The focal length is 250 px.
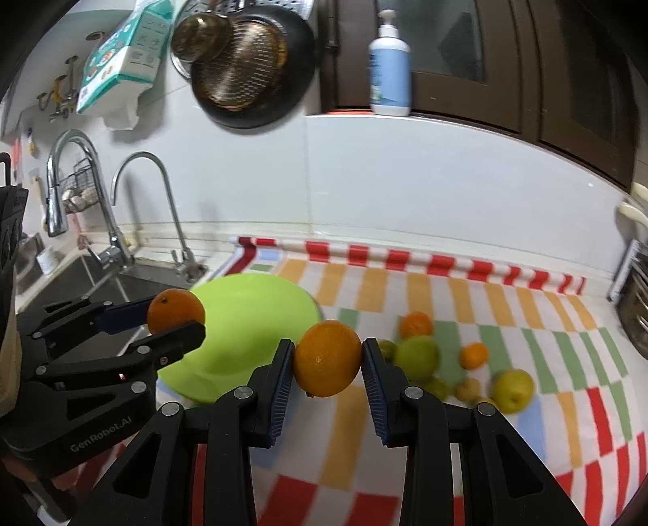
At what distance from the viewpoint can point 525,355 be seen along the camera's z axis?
244mm

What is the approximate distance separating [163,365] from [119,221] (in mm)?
742

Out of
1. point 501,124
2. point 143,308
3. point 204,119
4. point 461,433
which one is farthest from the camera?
point 204,119

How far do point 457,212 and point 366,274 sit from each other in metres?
0.182

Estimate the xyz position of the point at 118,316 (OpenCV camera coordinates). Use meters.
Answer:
(-0.140, 0.026, 0.123)

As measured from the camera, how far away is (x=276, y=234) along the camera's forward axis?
17.46 inches

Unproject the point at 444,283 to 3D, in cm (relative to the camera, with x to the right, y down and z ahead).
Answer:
(19.0, 0.8, 37.8)

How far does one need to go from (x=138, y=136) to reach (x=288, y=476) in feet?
2.239

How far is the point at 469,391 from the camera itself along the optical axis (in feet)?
0.663

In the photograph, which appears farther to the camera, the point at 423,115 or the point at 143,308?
the point at 423,115

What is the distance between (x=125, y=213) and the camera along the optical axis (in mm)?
528

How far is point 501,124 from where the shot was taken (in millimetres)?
295

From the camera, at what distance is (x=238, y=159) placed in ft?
1.268

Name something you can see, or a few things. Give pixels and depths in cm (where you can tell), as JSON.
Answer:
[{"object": "yellow-green apple", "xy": [512, 391], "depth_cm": 17.3}, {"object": "soap bottle", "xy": [389, 65]}, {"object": "plate", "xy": [243, 316], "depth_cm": 32.2}, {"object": "green apple", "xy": [417, 356], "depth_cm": 22.1}]

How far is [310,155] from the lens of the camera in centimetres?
35.9

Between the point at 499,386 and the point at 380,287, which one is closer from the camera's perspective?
the point at 499,386

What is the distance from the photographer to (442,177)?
1.075ft

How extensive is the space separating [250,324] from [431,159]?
346mm
